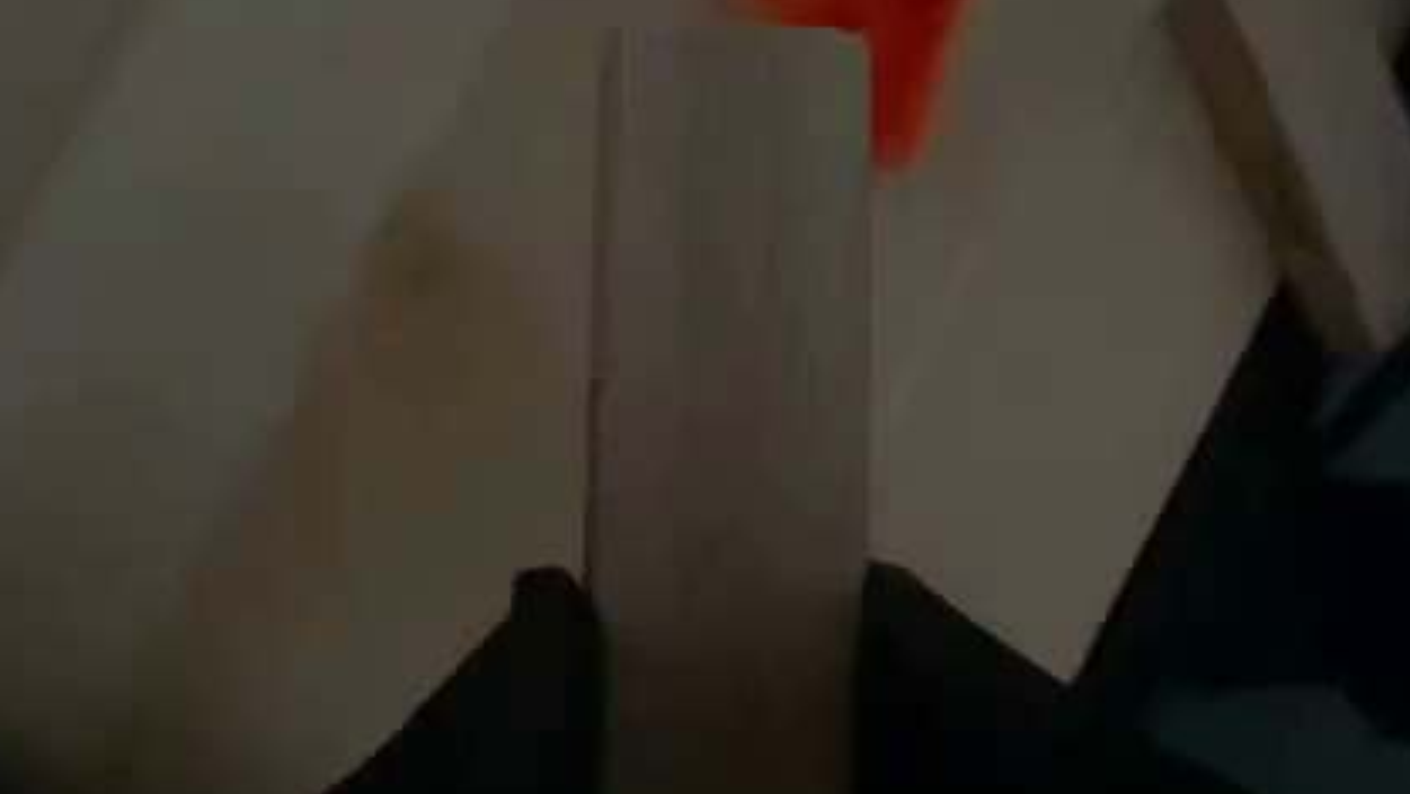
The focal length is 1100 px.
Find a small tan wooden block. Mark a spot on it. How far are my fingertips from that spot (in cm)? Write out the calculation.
Where the fingertips would meet: pixel (727, 619), depth ≈ 11.0 cm
Small tan wooden block: pixel (728, 356), depth ≈ 10.0 cm
Ahead = object depth - fingertip depth = 10.0 - 11.0 = -1.0 cm
Right of the fingertips ≈ -0.1 cm
Down from the fingertips ≈ -2.6 cm
Straight-line distance = √(ahead² + right² + down²) = √((-1.0)² + (-0.1)² + (-2.6)²) = 2.8 cm
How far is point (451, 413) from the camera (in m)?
0.176
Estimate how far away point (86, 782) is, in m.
0.169
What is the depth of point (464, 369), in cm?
17.6
